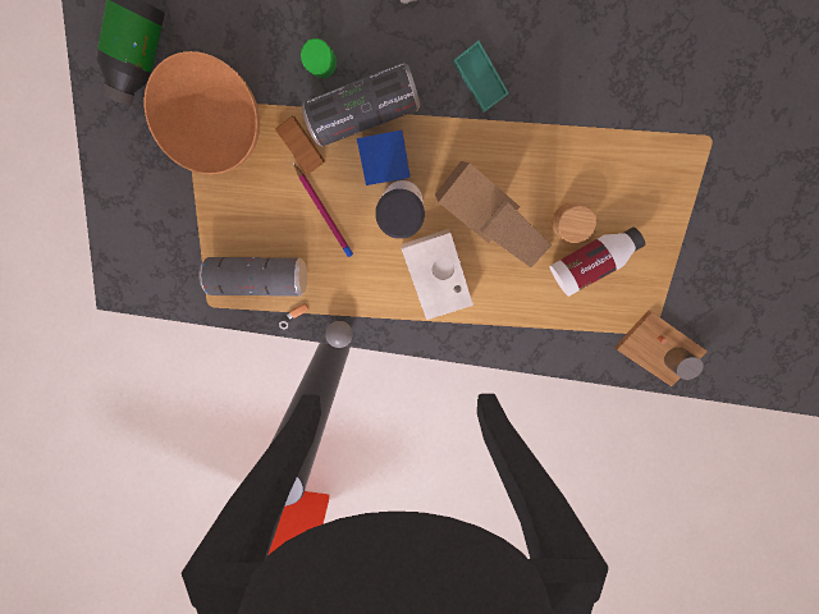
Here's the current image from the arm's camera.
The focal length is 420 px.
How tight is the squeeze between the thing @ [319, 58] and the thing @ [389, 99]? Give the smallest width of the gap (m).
0.02 meters
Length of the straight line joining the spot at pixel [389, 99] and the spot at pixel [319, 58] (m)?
0.10 meters
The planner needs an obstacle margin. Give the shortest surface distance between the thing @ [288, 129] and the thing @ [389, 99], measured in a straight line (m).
0.01 meters
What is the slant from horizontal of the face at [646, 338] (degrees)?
0°
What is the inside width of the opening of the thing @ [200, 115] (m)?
0.13 meters
